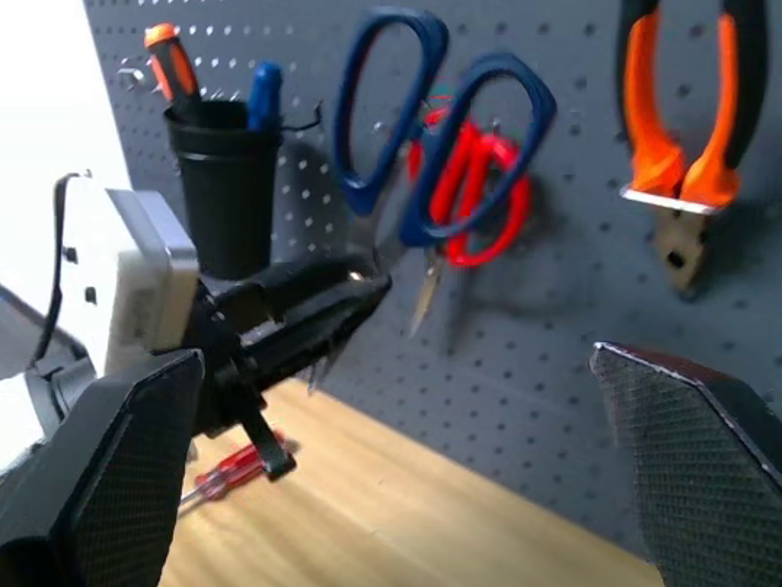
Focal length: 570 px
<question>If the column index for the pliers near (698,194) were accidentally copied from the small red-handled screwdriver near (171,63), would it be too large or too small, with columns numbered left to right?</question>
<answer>too small</answer>
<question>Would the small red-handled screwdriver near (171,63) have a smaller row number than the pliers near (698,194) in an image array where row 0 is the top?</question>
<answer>yes</answer>
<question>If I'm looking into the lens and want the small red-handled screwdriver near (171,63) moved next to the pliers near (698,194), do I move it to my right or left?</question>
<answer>left</answer>
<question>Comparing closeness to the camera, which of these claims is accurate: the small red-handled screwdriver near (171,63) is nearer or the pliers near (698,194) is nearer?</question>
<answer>the pliers is nearer</answer>
